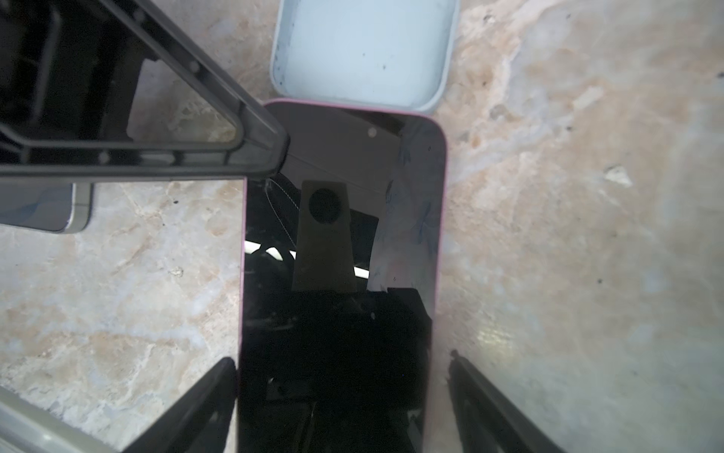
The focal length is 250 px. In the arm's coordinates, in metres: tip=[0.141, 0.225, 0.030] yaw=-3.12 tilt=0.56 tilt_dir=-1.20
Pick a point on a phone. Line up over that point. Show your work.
Phone: pixel (345, 329)
Spot straight below the gripper: (341, 368)
Offset right in the image ≈ 0.001 m
Offset up in the image ≈ 0.014 m
Image right, in the arm's axes = (cos(yaw), sin(yaw)) = (cos(-3.12), sin(-3.12)) = (-1.000, -0.022)
Image up, in the arm's axes = (-sin(yaw), cos(yaw)) = (0.022, -1.000)
Move = offset right × image right + offset up × image up = 0.001 × (-1.000, -0.022) + 0.014 × (0.022, -1.000) = (-0.001, -0.014) m
Goal = tip + move = (0.141, 0.225) + (-0.001, -0.014) = (0.140, 0.211) m
Distance to move = √((-0.001)² + (-0.014)²) = 0.014 m
Lined up already (within 0.02 m)? 0.014 < 0.02, so yes
